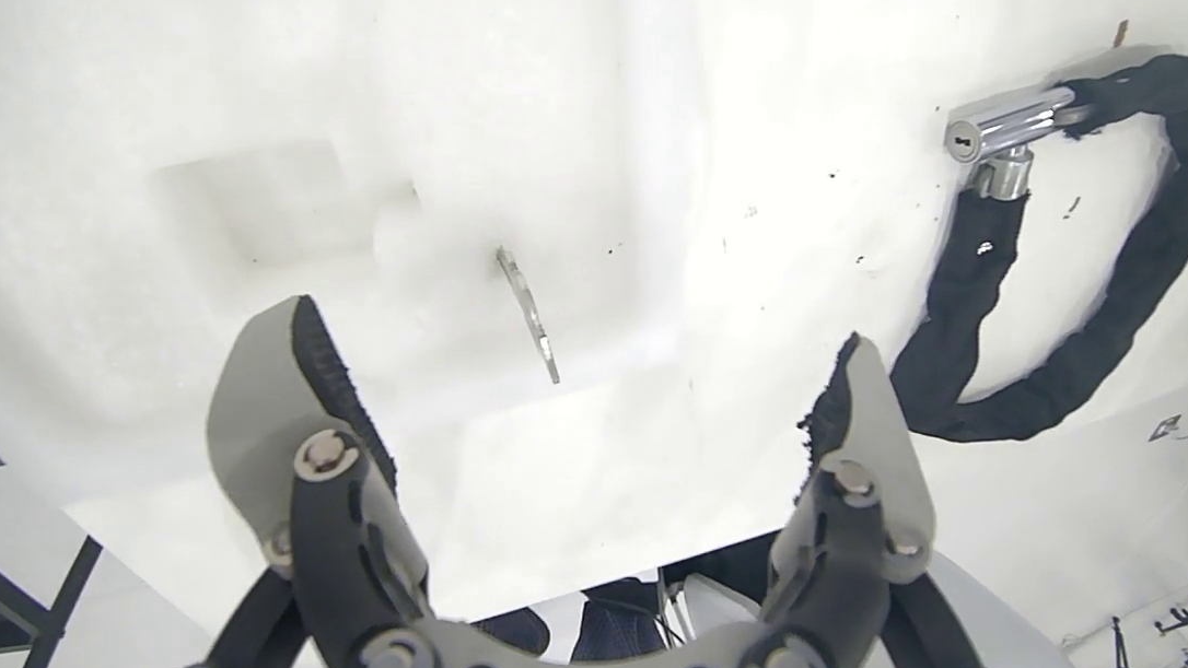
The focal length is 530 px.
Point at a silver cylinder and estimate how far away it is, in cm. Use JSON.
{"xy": [1027, 116], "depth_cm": 19.1}
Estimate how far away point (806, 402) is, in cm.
27.7
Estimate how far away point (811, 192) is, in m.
0.20
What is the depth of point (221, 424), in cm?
9.2
